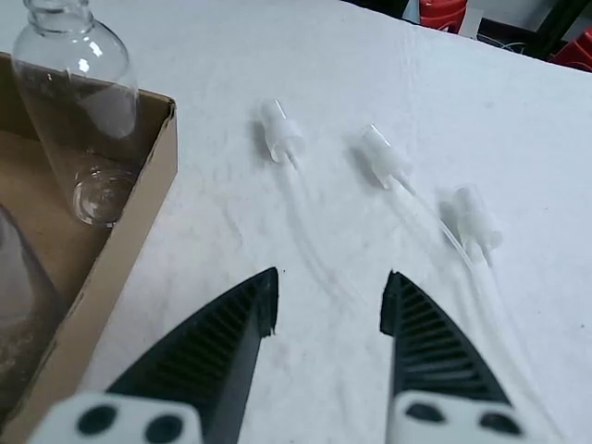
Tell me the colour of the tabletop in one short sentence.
The tabletop is white.
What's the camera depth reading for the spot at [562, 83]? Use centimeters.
39.2 cm
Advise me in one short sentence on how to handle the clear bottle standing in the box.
Grip it gently around the body and lift it straight up so that it clears the side of the box.
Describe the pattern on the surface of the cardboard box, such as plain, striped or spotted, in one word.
Plain
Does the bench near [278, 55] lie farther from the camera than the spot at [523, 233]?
yes
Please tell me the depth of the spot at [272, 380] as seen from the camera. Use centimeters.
19.1 cm
